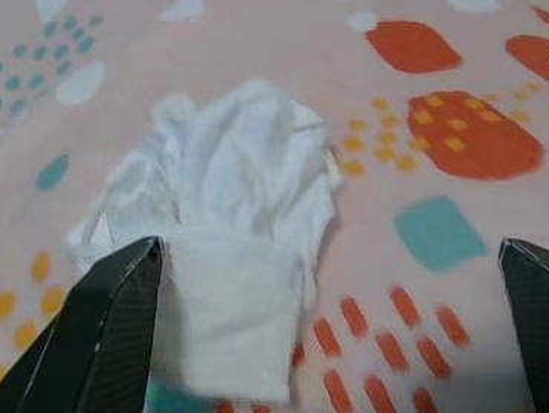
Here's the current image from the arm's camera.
Query: is point (218, 144) closer than 0.26 meters to the camera
(Y/N)
Result: Y
Query: Estimate the camera's range to point (500, 51).
Result: ~0.191 meters
Query: Quick one: depth of point (469, 31)?
Result: ~0.200 meters
Query: Looking at this photo, what's the depth of point (434, 170)?
Result: ~0.145 meters
Query: Is point (352, 320) more remote from the camera than point (85, 101)? (Y/N)
Result: N
